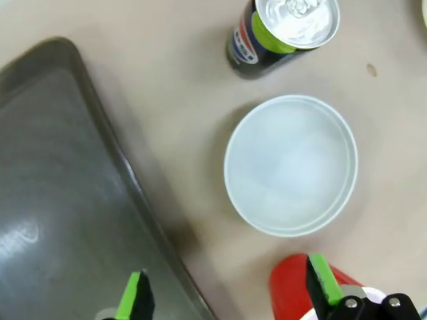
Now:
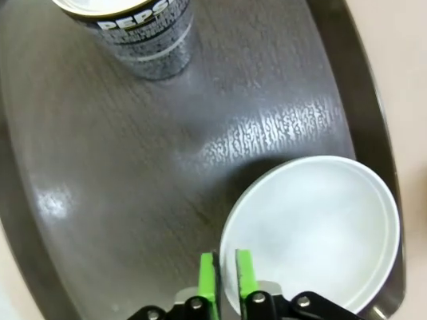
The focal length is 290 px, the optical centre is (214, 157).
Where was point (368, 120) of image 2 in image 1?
[168, 251]
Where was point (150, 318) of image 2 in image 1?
on the gripper
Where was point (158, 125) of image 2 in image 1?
[35, 263]
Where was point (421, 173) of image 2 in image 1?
[249, 268]
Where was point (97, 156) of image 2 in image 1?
[10, 280]
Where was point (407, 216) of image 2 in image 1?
[241, 300]
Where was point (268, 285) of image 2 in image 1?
on the gripper
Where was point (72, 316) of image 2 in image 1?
out of view
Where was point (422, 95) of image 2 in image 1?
[243, 204]
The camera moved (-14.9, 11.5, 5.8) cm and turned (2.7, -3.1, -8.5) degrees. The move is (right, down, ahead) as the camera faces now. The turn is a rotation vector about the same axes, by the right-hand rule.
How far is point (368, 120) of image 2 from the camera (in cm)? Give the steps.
Match in image 1: (168, 251)
Lens distortion: too large to triangulate
Estimated depth ≈ 18.4 cm
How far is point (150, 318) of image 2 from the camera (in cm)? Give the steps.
Match in image 1: it moves with the camera, so can't triangulate
Estimated depth ≈ 8.6 cm
